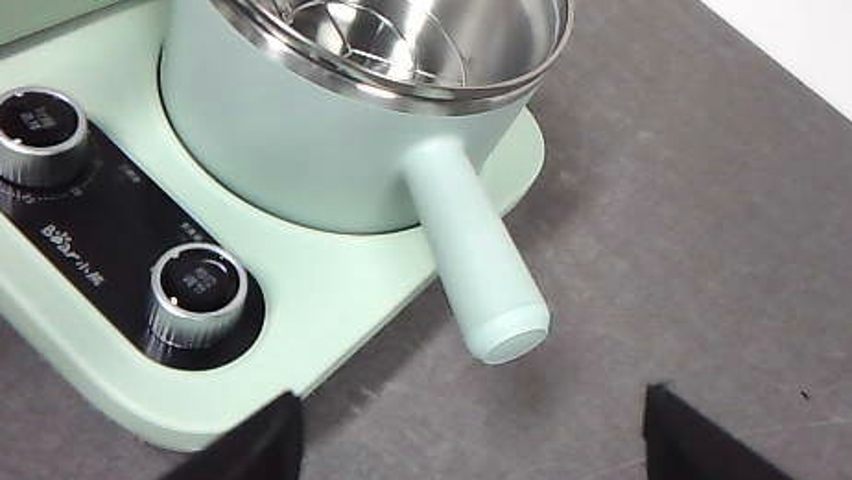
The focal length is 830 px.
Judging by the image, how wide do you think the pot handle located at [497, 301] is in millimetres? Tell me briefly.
Looks like 28 mm.
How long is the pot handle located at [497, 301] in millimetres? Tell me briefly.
About 87 mm.
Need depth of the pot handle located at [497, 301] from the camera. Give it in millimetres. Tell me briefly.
284 mm or so.
